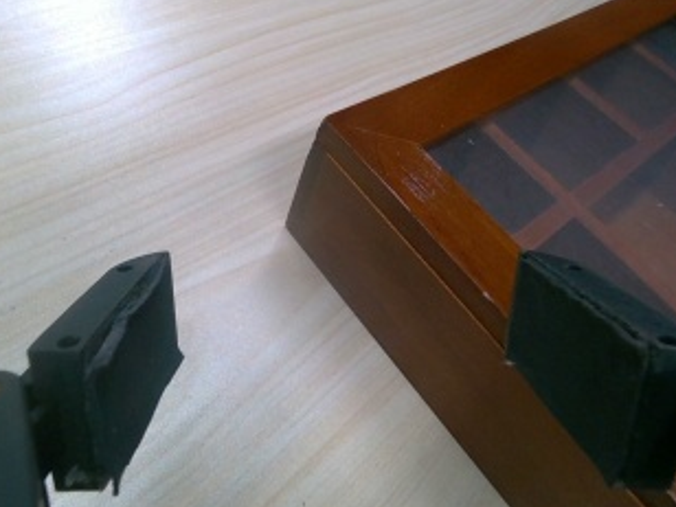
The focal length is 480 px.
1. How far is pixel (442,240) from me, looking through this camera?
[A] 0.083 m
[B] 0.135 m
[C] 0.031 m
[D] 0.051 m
B
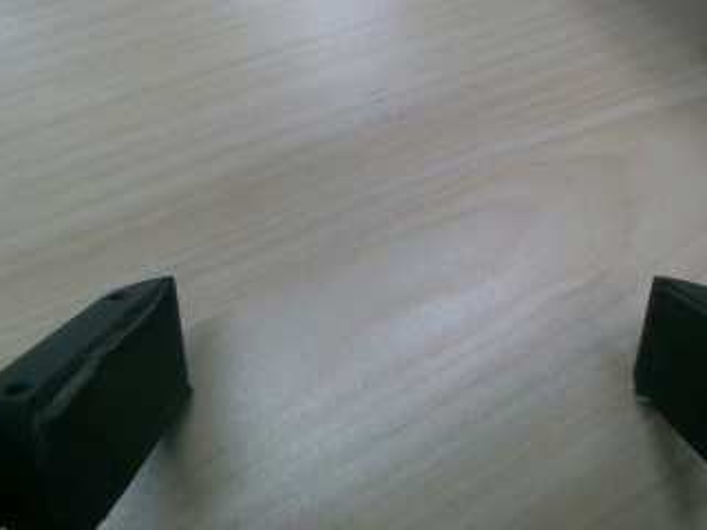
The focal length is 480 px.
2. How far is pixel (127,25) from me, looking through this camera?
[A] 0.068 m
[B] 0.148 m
B
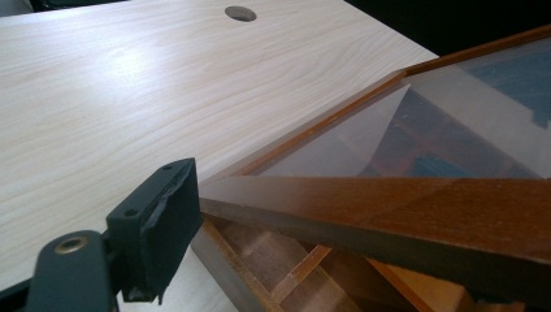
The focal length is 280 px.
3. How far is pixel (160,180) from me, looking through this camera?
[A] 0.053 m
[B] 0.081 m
B
